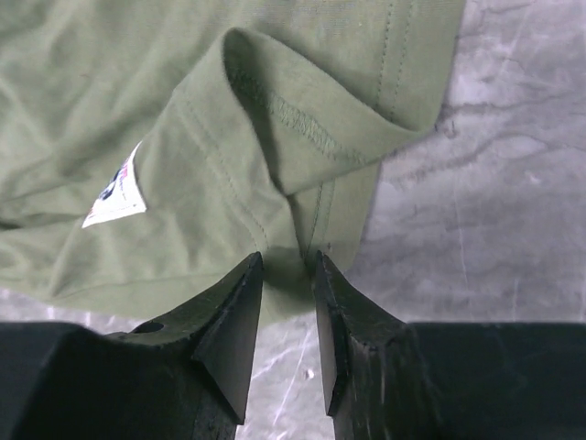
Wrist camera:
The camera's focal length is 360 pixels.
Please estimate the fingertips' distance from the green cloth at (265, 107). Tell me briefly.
About 6.2 cm.
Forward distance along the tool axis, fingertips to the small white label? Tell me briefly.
2.3 cm.
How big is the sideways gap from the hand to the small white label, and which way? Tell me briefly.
For the small white label: 7.2 cm left.
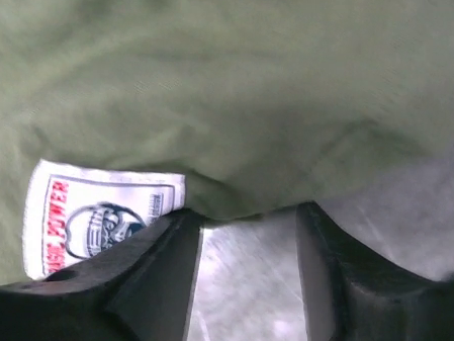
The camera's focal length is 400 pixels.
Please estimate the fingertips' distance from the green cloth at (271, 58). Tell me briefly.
About 5.5 cm.
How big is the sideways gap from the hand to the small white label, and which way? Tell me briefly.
For the small white label: 5.5 cm left.
